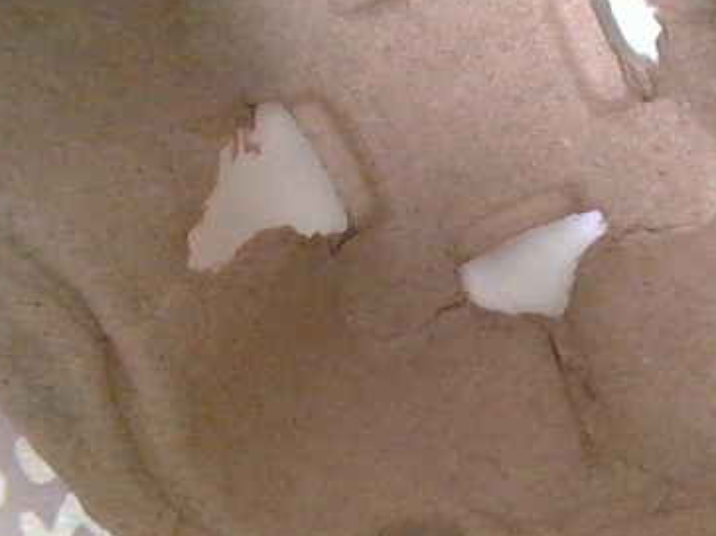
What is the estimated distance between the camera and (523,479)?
0.309 ft

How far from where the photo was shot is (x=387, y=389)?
3.94 inches

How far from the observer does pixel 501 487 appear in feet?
0.311

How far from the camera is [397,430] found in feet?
0.324

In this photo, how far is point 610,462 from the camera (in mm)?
93

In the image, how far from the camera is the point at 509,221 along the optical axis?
0.095 meters

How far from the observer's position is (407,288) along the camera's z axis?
0.326ft

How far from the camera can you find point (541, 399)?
0.314 feet

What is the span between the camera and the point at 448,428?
0.097 metres
